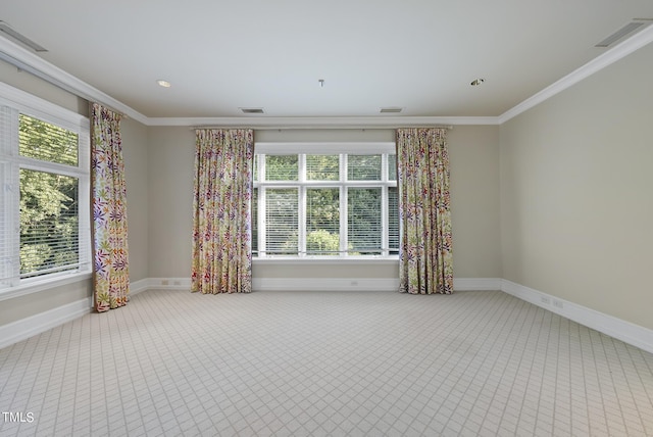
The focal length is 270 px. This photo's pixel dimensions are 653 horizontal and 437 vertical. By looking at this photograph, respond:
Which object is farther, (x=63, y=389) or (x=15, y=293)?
(x=15, y=293)

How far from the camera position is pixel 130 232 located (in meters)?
4.27

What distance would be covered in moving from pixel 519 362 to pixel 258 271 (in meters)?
3.62

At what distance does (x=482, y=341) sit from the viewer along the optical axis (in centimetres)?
271

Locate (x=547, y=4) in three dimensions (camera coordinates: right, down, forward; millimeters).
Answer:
(1719, -1664, 2121)

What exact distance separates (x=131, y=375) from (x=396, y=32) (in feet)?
11.9

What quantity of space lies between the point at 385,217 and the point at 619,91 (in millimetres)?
3048

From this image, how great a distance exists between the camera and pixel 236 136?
453 cm

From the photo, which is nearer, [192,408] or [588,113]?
[192,408]

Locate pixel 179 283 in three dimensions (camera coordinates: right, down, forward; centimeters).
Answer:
(-250, 110, 462)

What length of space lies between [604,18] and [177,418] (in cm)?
439

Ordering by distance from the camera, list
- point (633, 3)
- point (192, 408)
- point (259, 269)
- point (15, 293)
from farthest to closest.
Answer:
1. point (259, 269)
2. point (15, 293)
3. point (633, 3)
4. point (192, 408)

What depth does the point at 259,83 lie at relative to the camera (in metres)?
3.35

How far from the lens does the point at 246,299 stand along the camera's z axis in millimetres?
4121

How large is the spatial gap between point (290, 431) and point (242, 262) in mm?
3127

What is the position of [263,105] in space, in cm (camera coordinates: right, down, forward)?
(-93, -167, 403)

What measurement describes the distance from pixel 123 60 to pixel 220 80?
96 centimetres

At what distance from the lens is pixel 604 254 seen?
290 cm

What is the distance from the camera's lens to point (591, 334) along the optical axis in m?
2.84

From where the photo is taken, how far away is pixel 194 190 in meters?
4.51

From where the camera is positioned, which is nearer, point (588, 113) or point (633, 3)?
point (633, 3)

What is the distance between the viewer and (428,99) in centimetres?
383

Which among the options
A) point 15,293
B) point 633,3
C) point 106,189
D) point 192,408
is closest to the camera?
point 192,408
